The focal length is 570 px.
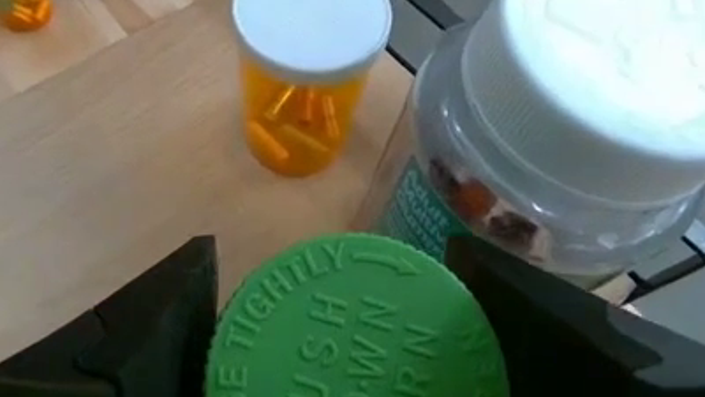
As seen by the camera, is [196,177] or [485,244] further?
[196,177]

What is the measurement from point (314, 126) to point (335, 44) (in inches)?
1.38

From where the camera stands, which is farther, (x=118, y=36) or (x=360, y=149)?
(x=118, y=36)

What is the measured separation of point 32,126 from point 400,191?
0.468ft

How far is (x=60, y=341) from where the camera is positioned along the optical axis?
0.06m

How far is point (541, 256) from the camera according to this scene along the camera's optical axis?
0.388 ft

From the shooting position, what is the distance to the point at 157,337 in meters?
0.07

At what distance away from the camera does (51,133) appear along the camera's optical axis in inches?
7.70

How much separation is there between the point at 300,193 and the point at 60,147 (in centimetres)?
8.8

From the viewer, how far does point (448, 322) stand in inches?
3.11

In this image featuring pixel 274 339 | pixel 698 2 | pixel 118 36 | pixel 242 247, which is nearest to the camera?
pixel 274 339

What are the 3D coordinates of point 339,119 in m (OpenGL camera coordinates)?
(-0.005, 0.025, -0.182)

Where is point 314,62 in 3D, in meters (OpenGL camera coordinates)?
(-0.010, 0.035, -0.145)

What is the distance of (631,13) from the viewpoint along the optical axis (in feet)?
0.32

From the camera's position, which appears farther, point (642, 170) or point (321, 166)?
point (321, 166)

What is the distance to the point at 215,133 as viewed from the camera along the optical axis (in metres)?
0.21

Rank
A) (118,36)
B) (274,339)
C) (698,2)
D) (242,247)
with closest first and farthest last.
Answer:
(274,339), (698,2), (242,247), (118,36)

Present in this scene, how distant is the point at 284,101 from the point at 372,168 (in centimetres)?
5.8

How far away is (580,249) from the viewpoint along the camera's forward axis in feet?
0.38

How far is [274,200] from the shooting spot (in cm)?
20.0

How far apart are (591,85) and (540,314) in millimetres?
40

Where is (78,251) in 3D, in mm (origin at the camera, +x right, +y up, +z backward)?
(-91, -18, -184)

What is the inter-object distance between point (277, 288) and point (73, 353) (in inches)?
1.07
